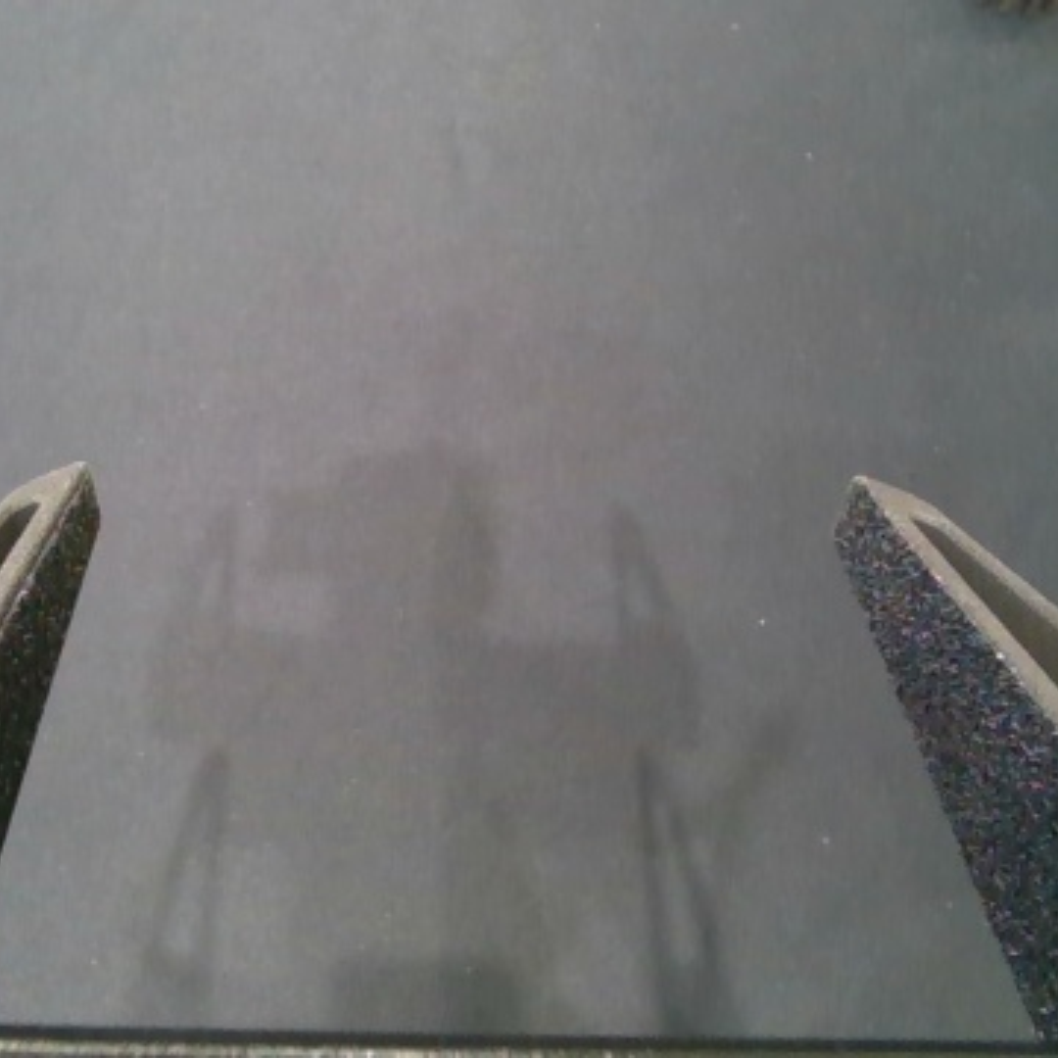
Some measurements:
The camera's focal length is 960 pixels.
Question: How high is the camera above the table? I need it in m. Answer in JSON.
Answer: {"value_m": 0.234}

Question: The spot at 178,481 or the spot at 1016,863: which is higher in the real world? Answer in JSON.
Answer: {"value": "spot at 1016,863"}

